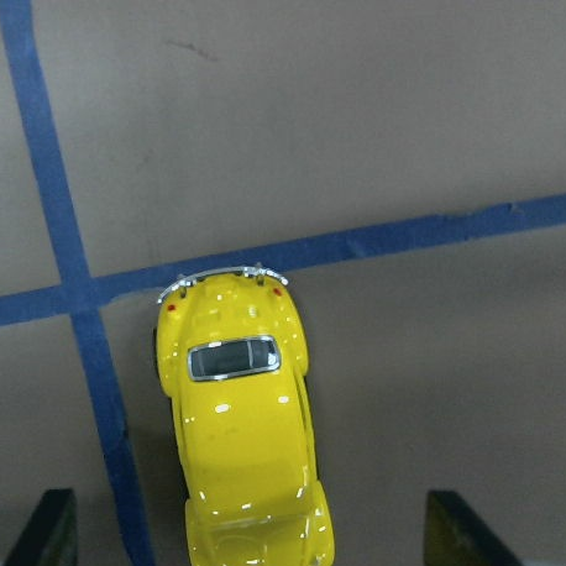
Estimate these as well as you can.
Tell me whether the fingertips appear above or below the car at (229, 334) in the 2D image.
The fingertips appear below the car at (229, 334) in the 2D image.
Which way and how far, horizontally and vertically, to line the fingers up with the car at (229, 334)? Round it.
0 cm left and 5 cm up should do it.
